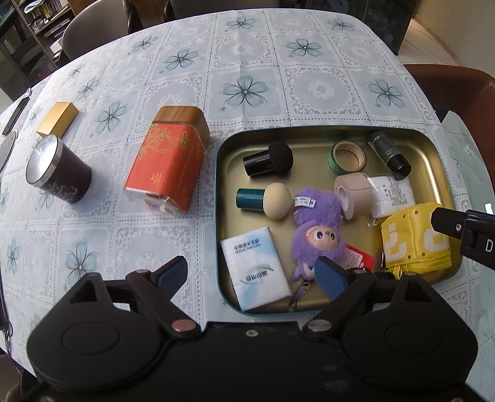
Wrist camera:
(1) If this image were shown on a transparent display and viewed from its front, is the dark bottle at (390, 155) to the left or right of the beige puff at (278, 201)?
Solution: Right
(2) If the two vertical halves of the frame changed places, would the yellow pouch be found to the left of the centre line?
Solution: Yes
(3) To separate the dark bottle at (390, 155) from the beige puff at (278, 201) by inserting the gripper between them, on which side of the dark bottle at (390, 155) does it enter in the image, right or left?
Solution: Left
